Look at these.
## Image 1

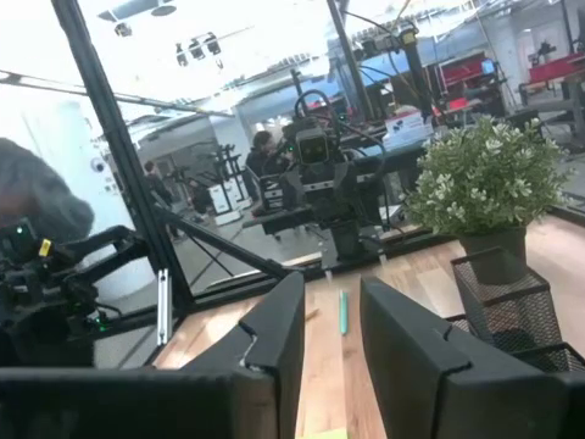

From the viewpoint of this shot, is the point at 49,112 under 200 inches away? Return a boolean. true
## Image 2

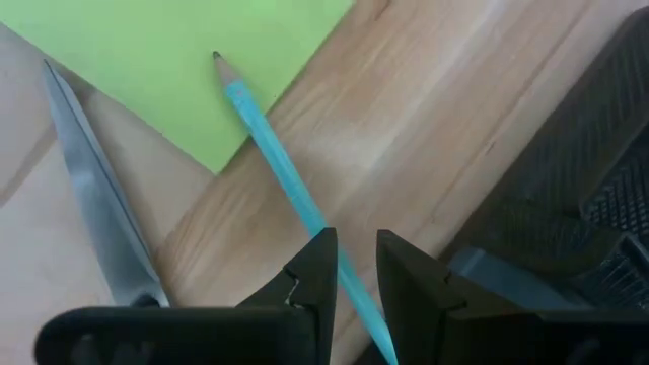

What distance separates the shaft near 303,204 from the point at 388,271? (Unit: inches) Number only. 1.7
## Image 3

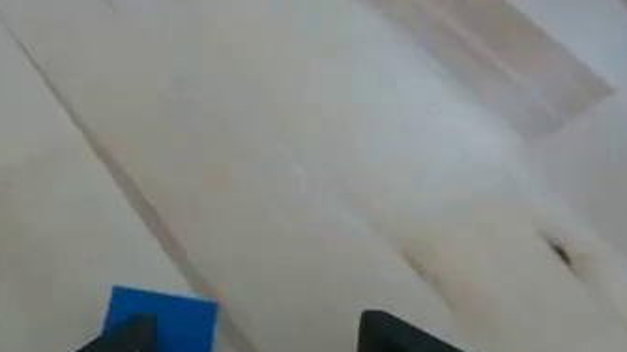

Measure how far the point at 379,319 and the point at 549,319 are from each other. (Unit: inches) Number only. 2.1
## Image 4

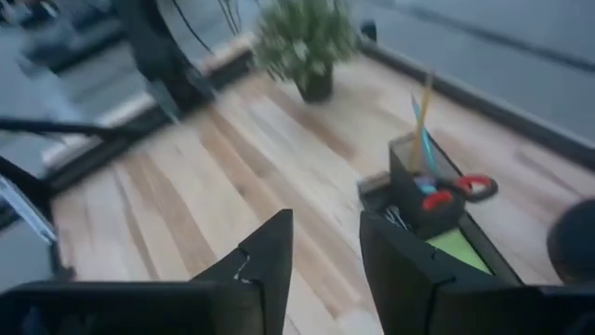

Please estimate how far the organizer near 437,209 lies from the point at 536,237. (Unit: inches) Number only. 6.9
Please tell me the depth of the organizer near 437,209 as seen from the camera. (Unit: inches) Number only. 12.8
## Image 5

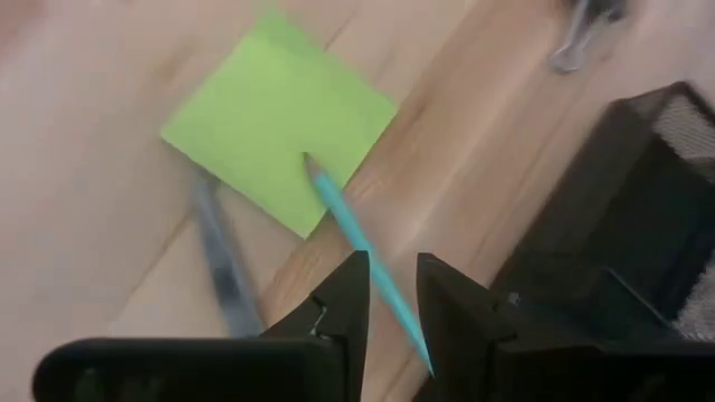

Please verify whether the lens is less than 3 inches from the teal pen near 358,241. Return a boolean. false
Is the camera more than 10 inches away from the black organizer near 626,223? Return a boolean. false
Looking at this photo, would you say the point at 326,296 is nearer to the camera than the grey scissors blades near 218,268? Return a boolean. true
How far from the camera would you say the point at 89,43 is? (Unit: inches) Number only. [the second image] 3.8
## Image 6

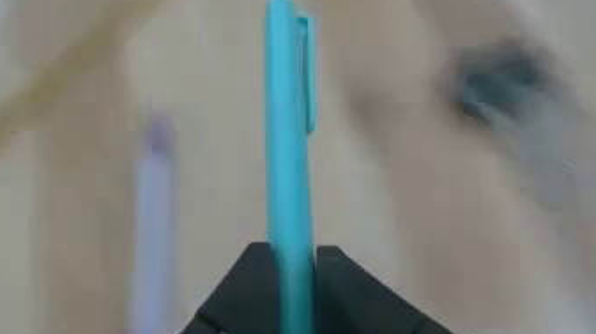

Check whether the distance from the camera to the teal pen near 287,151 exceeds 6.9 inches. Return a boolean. false
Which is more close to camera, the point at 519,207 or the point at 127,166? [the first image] point at 519,207
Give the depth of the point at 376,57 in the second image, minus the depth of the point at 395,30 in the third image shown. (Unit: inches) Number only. -2.3
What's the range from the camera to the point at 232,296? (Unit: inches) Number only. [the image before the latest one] 6.1
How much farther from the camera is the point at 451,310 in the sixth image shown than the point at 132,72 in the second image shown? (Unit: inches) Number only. 3.7
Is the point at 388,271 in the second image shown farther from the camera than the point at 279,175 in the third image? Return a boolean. false
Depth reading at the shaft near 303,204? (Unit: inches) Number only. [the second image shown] 4.7
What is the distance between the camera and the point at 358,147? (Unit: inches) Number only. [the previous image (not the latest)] 6.6
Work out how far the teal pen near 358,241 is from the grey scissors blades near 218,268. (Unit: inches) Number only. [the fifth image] 2.4
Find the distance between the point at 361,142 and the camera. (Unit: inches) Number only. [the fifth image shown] 6.7
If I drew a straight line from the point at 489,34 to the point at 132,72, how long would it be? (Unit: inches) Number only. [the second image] 5.2
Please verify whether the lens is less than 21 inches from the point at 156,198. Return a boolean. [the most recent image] true
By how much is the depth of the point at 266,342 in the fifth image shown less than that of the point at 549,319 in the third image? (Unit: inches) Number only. 4.1
